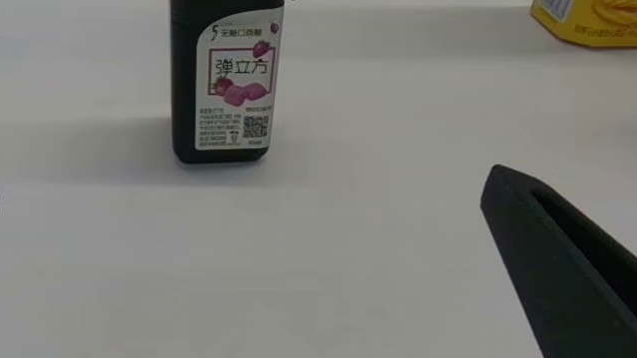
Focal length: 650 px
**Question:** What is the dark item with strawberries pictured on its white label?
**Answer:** A black container of strawberry candy

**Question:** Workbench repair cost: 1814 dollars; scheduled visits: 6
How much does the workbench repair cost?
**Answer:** The workbench repair costs 1814 dollars.

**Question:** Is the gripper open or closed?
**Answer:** It looks open

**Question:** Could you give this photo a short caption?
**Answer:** A dark labelled container and part of a yellow package sit on a pale surface, with a black gripper finger in view.

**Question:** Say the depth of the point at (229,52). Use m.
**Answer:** 0.257 metres

